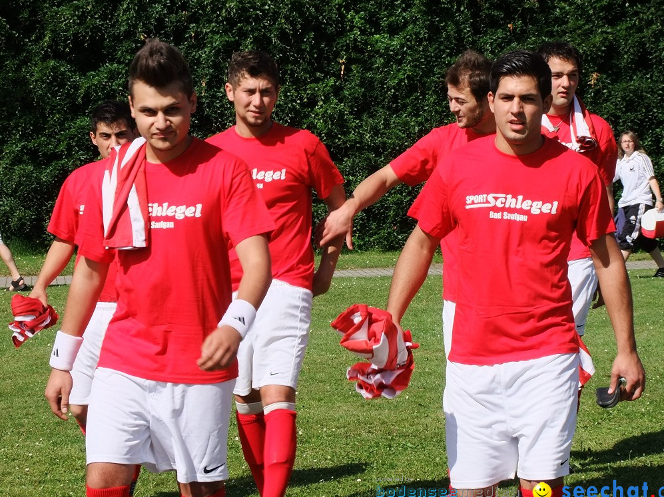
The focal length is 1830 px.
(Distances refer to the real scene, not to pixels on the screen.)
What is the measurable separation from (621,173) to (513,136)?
2375 cm

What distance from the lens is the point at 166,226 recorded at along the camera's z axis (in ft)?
24.7

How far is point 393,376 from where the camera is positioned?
8058mm

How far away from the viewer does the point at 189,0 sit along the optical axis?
3747 centimetres

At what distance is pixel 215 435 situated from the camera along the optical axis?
7612mm

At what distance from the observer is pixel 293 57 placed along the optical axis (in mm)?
37231

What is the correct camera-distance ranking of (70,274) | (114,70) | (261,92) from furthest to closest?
(114,70), (70,274), (261,92)

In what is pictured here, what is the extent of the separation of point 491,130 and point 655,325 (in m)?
12.0

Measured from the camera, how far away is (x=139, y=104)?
7597 mm

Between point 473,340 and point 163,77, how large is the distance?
5.82 feet

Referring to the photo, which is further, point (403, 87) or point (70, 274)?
point (403, 87)

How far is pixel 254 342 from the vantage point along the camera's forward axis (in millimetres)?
10619

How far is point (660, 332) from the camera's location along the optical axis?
21279 millimetres

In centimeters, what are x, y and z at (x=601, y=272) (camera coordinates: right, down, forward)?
(117, 10, 793)

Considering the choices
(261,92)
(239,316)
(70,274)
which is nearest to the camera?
(239,316)

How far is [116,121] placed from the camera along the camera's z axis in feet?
36.7

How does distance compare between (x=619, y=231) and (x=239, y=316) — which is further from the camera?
(x=619, y=231)

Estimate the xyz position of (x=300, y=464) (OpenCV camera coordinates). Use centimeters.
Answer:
(-21, 147, 1245)

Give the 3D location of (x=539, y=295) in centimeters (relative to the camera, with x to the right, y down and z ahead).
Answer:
(88, 20, 777)

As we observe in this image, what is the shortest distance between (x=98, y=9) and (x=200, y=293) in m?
30.5

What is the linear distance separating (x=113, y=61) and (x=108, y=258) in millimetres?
30601

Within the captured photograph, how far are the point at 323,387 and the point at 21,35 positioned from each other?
22.9 m

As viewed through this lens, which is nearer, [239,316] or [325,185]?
[239,316]
